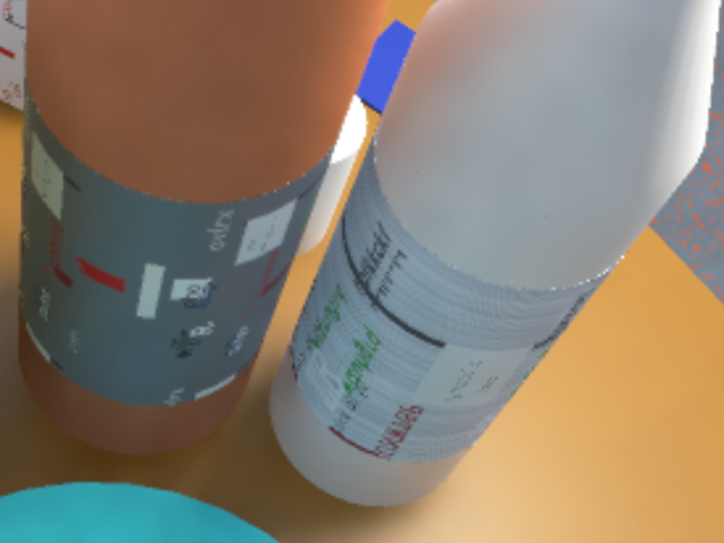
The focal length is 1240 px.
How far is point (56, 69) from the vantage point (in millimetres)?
293

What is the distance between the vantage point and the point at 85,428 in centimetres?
42.5

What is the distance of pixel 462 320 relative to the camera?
34.4 centimetres

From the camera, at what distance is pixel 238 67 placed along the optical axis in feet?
0.89

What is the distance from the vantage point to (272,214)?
0.33 m

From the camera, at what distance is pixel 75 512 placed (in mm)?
400
